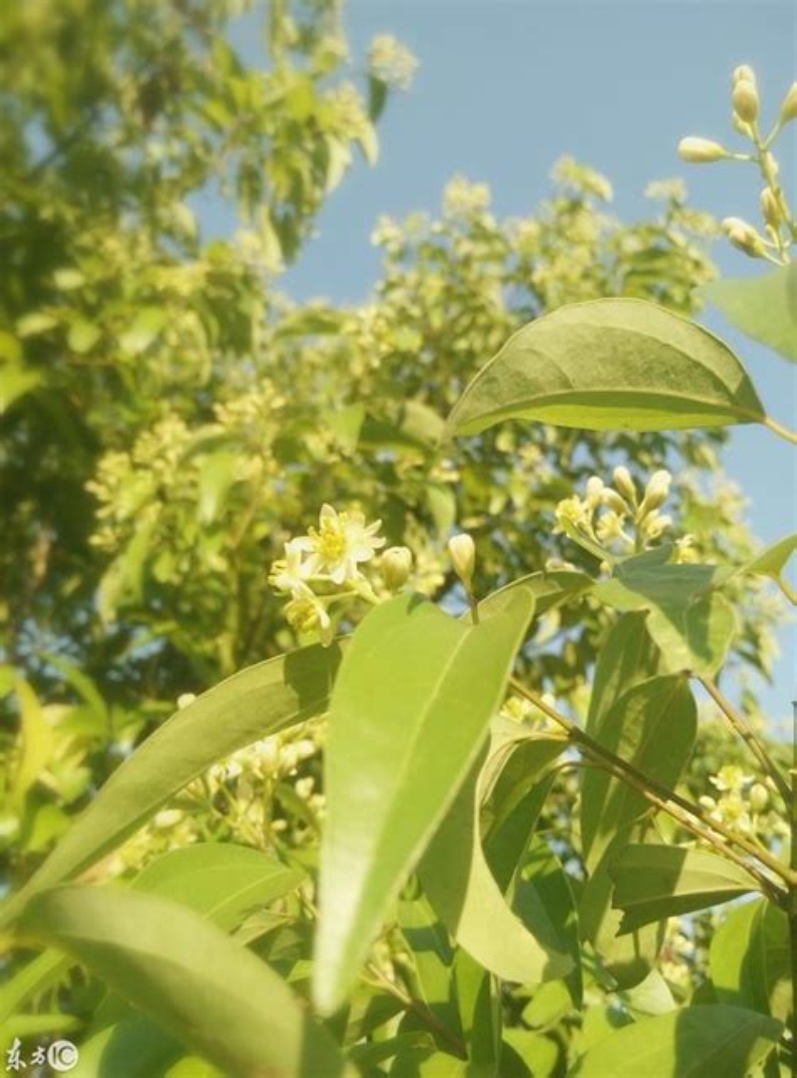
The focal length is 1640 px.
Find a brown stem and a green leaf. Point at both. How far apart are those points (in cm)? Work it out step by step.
Brown stem: at (749, 737), depth ≈ 28.1 cm
Green leaf: at (401, 759), depth ≈ 20.4 cm
Gap in the image plane ≈ 6.0 cm
Depth gap = 28.1 - 20.4 = 7.7 cm
Distance = √(gap in the image plane² + depth gap²) = √(6.0² + 7.7²) = 9.8 cm
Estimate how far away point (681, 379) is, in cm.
26.9
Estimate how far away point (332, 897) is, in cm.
18.7
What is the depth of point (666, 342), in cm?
26.6
